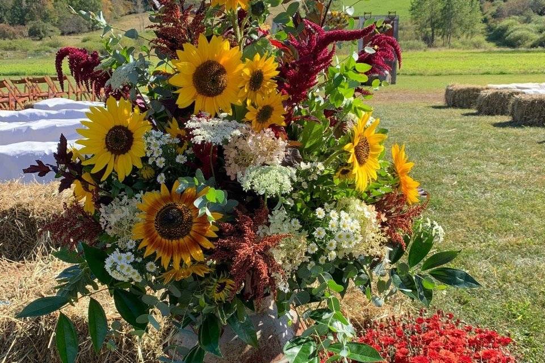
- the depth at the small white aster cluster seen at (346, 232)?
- 47.6 in, roughly.
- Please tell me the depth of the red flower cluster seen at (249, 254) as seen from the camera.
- Somewhere near 44.8 in.
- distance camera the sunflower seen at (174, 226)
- It's 46.0 in away.
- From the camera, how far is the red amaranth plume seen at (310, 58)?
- Roughly 46.9 in from the viewpoint.
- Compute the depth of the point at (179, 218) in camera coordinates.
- It's 46.1 in away.
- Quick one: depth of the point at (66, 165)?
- 49.5 in from the camera.
